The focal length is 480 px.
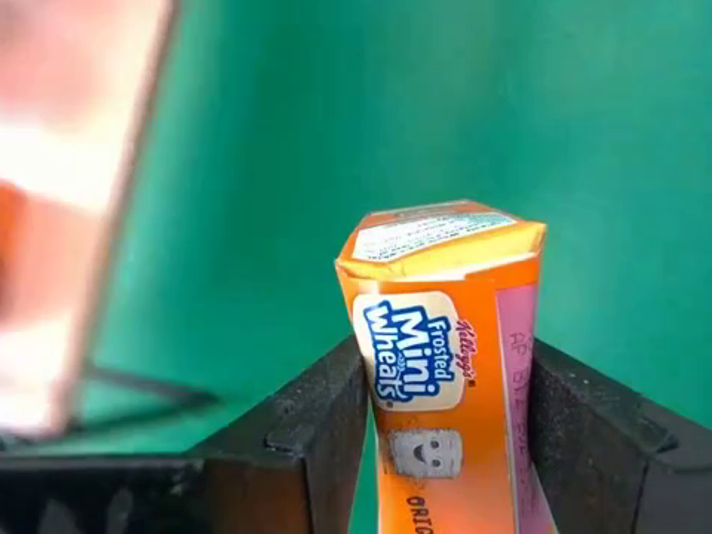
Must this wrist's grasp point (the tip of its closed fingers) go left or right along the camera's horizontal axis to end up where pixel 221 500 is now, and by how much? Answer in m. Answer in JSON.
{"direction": "left", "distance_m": 0.030}

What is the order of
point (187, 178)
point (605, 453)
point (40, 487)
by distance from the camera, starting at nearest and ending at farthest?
1. point (40, 487)
2. point (605, 453)
3. point (187, 178)

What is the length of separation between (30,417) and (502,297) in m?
0.250

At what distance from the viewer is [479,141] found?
0.357 metres

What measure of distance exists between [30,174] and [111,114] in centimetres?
5.4

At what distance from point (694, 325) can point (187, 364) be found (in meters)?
0.371

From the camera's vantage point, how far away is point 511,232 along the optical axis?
0.081 m

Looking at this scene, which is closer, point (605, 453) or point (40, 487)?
point (40, 487)

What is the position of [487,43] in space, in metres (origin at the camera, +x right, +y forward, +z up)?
(0.103, 0.368, 0.175)

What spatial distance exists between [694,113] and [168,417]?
0.454m

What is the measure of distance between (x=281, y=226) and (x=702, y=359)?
31.6cm

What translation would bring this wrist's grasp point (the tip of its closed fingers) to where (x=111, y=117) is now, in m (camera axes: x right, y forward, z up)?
(-0.145, 0.151, 0.097)

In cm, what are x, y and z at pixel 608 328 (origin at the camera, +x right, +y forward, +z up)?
(17.4, 31.4, -4.2)

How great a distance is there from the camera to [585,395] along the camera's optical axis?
2.79 inches

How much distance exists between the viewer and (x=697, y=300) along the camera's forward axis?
0.302m

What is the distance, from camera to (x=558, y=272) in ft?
1.076

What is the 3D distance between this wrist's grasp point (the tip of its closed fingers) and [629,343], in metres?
0.263

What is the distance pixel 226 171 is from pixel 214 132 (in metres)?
0.037

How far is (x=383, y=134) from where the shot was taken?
0.378m

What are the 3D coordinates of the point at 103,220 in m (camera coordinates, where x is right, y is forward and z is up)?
(-0.125, 0.250, 0.023)

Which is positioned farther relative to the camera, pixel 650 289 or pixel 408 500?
pixel 650 289

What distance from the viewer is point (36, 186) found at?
263mm

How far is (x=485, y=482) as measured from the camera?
87 millimetres

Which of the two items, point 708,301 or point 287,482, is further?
point 708,301

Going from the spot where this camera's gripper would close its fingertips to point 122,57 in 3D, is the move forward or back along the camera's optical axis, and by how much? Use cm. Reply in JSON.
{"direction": "forward", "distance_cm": 15.6}

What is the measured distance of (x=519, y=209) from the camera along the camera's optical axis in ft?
1.120

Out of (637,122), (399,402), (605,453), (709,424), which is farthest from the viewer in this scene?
(637,122)
